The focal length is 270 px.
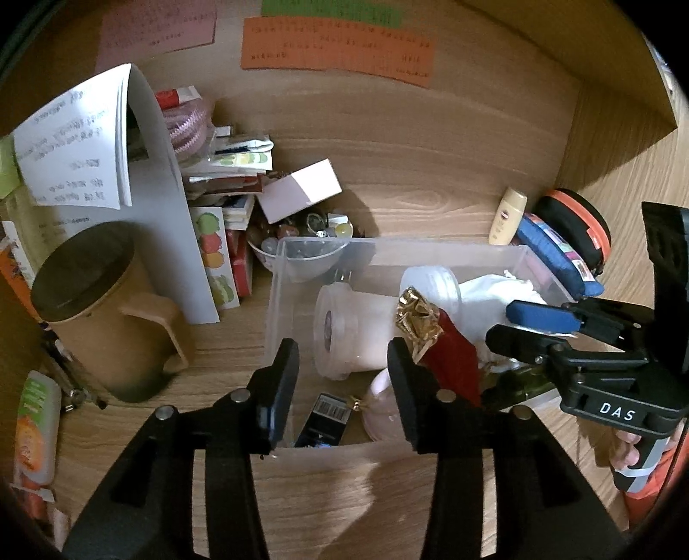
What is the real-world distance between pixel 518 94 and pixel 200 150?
407mm

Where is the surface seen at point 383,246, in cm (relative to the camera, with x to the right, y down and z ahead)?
(3.4, -2.6, 21.7)

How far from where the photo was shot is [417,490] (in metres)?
0.13

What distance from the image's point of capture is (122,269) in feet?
0.36

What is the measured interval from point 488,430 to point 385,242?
0.17m

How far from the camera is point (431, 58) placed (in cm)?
21.3

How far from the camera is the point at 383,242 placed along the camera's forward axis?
8.48 inches

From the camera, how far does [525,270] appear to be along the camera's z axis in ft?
0.79

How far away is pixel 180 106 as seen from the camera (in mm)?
150

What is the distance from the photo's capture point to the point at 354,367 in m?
0.16

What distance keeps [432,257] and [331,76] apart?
0.695 feet

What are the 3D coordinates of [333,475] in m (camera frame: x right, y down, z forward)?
(-0.006, 0.128, 0.138)

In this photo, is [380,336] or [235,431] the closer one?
[235,431]

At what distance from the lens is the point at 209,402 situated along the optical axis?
6.49 inches

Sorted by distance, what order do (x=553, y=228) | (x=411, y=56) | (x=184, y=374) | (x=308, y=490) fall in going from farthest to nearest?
1. (x=553, y=228)
2. (x=411, y=56)
3. (x=184, y=374)
4. (x=308, y=490)

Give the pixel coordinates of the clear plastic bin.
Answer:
[276,302]

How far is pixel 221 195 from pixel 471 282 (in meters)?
0.23

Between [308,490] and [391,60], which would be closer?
[308,490]
